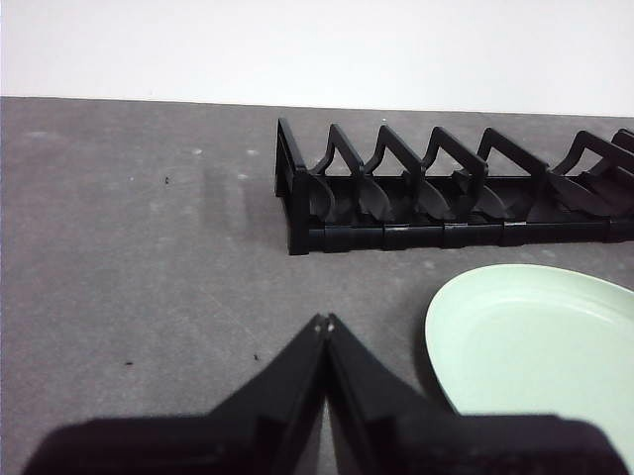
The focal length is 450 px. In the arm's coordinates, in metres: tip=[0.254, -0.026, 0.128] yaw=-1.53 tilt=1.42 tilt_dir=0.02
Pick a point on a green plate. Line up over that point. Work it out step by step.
Green plate: at (535, 356)
Spot straight below the gripper: below the picture
Error right in the picture ≈ 0.150 m
Error up in the picture ≈ 0.116 m
Picture right, in the arm's axes = (cos(yaw), sin(yaw)) = (cos(-1.53), sin(-1.53)) = (0.041, -0.999)
Picture up, in the arm's axes = (-sin(yaw), cos(yaw)) = (0.999, 0.041)
Move = error right · picture right + error up · picture up = 0.150 · (0.041, -0.999) + 0.116 · (0.999, 0.041) = (0.122, -0.145) m
New position = tip + move = (0.254, -0.026) + (0.122, -0.145) = (0.376, -0.171) m
Length of the move = √(0.122² + (-0.145)²) = 0.189 m
Lined up before moving (within 0.02 m)? 0.189 ≥ 0.02, so no
